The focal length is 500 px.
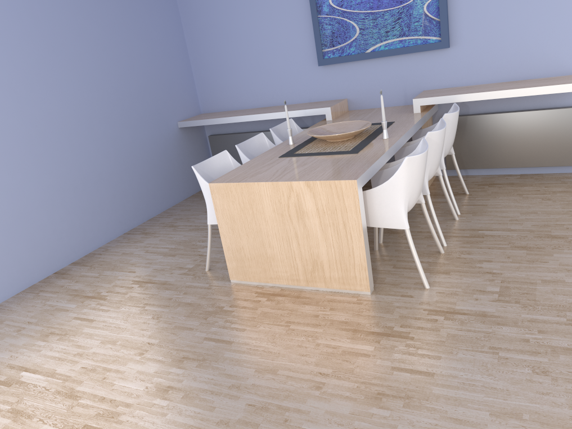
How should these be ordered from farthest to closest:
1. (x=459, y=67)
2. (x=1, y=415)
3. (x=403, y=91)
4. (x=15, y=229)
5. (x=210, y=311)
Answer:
(x=403, y=91) > (x=459, y=67) > (x=15, y=229) > (x=210, y=311) > (x=1, y=415)

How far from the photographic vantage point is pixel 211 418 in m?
2.20

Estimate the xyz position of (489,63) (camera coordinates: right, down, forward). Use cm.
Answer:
(177, -132, 434)

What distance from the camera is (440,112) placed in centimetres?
467

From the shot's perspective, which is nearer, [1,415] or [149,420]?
[149,420]

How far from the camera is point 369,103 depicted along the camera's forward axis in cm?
494

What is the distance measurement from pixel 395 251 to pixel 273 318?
42.0 inches

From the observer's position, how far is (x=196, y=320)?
119 inches

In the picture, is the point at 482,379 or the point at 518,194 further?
the point at 518,194

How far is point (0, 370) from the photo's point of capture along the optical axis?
2851mm

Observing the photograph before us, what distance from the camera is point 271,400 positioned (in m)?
2.24

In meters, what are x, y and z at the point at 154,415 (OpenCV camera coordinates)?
(-0.60, 0.92, 2.27)

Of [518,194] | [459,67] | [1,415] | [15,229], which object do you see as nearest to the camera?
[1,415]

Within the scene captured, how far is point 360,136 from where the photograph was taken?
12.4ft

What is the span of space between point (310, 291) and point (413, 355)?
902 mm

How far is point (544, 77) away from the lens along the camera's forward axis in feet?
13.8

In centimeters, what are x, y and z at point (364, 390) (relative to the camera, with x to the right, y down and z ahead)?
(35, 78, 220)

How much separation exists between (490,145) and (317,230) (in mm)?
2380

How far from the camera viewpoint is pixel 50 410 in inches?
95.7

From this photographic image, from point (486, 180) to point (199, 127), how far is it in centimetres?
320

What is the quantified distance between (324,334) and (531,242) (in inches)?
62.9

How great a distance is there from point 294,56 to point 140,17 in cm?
159

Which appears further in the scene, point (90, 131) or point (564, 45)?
point (90, 131)
